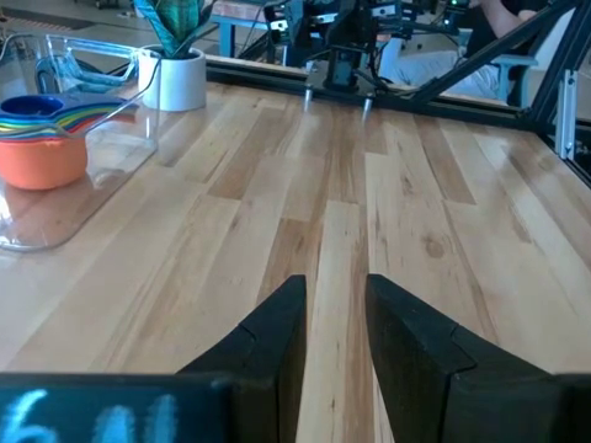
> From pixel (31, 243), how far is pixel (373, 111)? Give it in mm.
560 mm
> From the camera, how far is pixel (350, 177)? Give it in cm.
48.6 cm
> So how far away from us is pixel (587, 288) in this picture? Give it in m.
0.360 m
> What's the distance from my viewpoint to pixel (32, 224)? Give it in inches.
13.8 in
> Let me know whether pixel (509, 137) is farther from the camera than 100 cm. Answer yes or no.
no
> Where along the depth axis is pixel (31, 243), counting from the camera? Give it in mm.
330 mm
